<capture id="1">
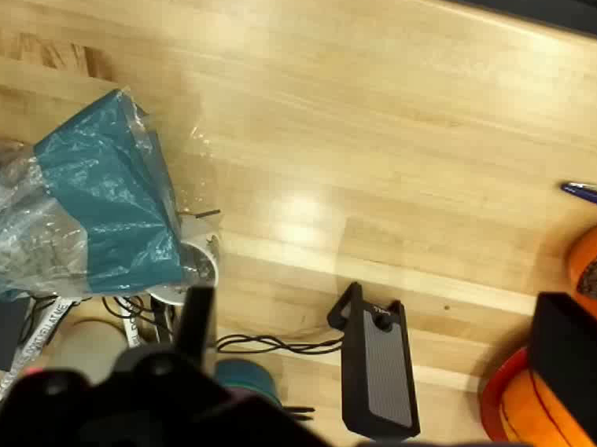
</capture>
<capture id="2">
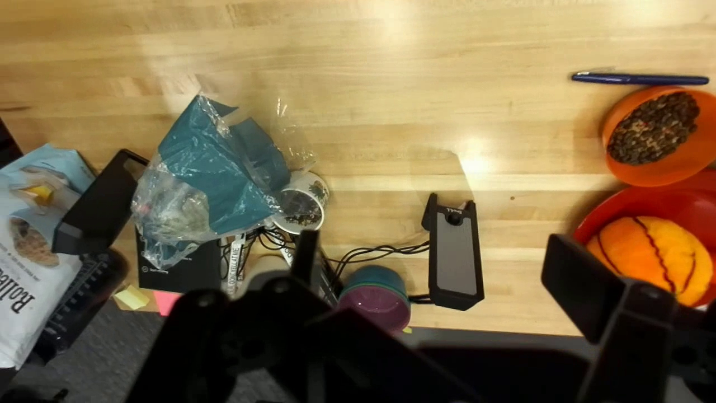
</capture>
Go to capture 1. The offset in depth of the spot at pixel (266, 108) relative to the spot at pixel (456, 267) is -9.4 centimeters.
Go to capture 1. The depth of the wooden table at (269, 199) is 58.2 centimeters.
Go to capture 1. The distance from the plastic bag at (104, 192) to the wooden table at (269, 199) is 19.4 centimeters.
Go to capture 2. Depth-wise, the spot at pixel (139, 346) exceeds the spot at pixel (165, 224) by 160.9 centimeters.
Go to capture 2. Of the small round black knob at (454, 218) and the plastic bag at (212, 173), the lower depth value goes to the plastic bag.
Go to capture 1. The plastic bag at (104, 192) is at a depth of 42.6 centimeters.
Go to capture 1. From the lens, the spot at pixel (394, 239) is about 60.8 centimeters away.
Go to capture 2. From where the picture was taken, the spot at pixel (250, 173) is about 45.3 centimeters away.
